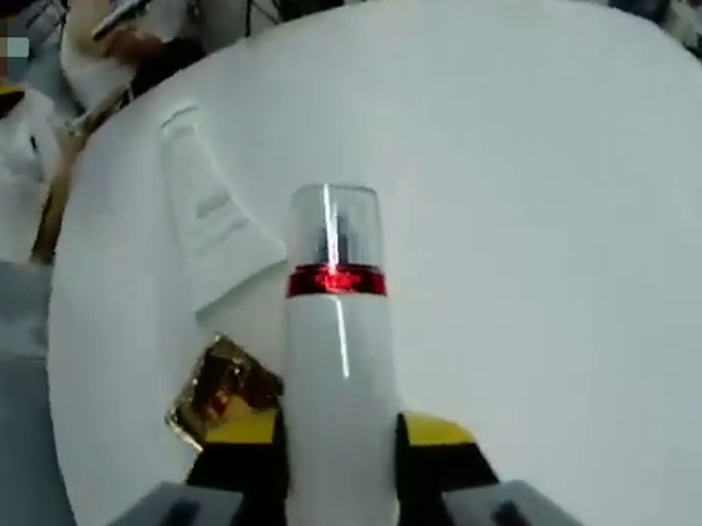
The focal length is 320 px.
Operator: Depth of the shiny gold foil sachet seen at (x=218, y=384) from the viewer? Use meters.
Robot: 0.139 meters
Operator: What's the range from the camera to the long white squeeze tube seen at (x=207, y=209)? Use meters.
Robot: 0.159 meters
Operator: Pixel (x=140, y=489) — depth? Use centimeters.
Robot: 11.9 centimeters
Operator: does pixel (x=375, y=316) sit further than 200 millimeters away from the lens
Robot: nope
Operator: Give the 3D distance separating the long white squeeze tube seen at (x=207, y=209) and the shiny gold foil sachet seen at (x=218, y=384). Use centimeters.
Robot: 9.4 centimeters
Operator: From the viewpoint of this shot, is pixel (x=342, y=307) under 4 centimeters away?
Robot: nope
